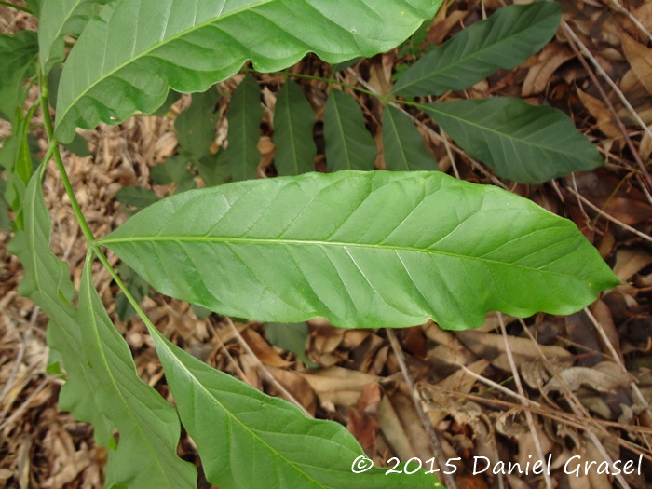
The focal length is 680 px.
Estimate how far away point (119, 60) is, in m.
0.226
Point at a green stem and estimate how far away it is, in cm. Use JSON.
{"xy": [347, 87], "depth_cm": 36.5}
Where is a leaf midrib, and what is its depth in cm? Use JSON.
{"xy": [316, 243], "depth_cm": 21.6}
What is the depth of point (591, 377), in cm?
36.8
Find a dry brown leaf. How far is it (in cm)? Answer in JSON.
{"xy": [516, 346], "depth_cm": 38.9}
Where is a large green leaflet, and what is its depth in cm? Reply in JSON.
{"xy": [363, 250], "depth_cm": 21.5}
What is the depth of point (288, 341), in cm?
40.4
